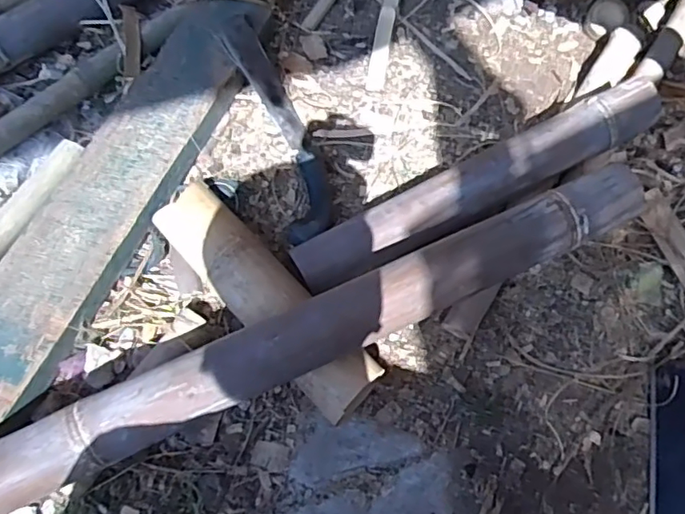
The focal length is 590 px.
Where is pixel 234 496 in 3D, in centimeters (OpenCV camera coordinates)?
(-11.8, 26.1, 64.6)

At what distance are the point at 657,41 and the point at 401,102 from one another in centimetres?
38.7

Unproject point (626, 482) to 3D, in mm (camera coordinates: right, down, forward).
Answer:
(311, 247, 659)

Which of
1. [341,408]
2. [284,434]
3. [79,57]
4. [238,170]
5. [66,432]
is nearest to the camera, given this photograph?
[66,432]

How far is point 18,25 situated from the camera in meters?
0.855

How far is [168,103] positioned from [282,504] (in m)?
0.514

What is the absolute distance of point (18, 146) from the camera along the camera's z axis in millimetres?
803

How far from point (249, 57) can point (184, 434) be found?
0.503 metres

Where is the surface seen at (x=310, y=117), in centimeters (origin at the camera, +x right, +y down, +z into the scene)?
(-4.7, -20.1, 83.7)

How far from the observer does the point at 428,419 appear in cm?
67.2

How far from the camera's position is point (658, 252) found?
752 mm

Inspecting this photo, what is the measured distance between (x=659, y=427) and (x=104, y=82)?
0.852m

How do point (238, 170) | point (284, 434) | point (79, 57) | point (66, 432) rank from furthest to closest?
point (79, 57), point (238, 170), point (284, 434), point (66, 432)

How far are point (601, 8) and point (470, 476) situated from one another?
715mm

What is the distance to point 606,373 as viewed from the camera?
703 mm

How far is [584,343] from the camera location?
711 millimetres

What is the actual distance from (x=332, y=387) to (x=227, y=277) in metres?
0.170

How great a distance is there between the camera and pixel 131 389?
1.768 feet

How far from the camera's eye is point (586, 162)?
75.4 cm

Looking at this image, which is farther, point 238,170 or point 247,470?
point 238,170

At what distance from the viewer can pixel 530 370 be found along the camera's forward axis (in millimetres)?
704

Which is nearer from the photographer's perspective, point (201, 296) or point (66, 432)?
point (66, 432)

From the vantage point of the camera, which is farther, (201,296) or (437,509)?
(201,296)
